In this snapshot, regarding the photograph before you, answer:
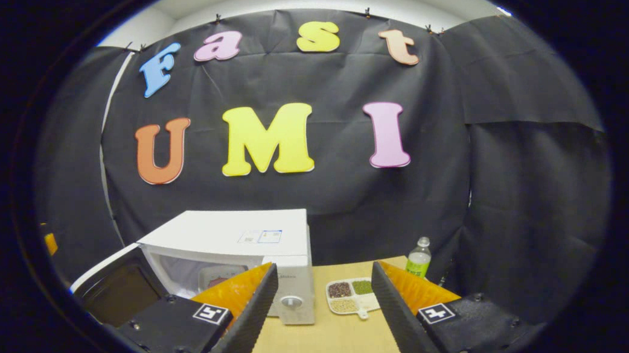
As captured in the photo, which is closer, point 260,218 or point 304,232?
point 304,232

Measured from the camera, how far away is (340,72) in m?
0.666

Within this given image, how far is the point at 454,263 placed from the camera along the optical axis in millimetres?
723

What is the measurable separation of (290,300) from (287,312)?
0.060m

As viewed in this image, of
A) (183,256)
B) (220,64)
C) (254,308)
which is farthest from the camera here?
(220,64)

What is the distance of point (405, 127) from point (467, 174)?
15.91 inches

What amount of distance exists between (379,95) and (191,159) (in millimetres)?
786

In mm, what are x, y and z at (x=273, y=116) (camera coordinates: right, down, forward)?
(-153, -258, 682)

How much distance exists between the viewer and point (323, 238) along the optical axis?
728mm

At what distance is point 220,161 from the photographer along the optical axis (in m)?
0.670

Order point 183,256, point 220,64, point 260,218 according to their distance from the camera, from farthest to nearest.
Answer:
1. point 220,64
2. point 260,218
3. point 183,256

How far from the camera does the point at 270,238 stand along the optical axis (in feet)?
1.220

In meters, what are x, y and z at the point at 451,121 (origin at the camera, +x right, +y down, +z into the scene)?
(0.605, -0.294, 0.672)

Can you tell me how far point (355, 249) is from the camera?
0.736m

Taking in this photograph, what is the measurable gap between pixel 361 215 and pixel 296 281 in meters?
0.481

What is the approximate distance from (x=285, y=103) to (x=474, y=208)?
96.4 centimetres

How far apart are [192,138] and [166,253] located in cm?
50.5

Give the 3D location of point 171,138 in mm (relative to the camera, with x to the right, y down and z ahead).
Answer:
(-564, -183, 593)

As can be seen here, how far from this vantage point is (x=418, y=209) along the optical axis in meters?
0.718

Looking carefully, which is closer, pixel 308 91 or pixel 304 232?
pixel 304 232

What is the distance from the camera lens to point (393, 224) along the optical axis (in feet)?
2.379

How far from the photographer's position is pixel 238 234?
0.386 m

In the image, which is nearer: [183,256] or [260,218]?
[183,256]
